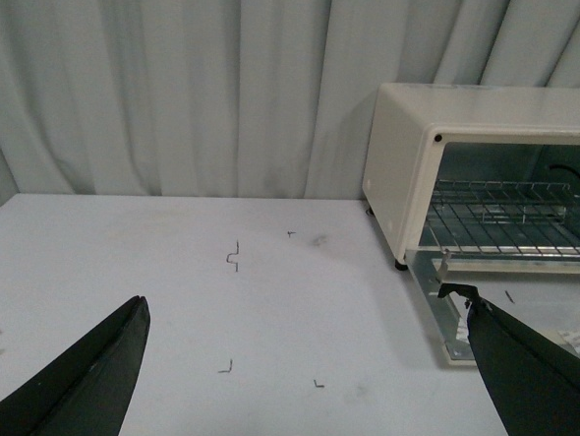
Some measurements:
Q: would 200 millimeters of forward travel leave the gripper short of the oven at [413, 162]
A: Yes.
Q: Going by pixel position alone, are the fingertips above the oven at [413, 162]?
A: No.
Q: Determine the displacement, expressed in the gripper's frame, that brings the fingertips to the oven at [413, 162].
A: 155 millimeters to the right, 95 millimeters down, 324 millimeters forward.
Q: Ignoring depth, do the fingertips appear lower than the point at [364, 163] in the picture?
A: Yes.
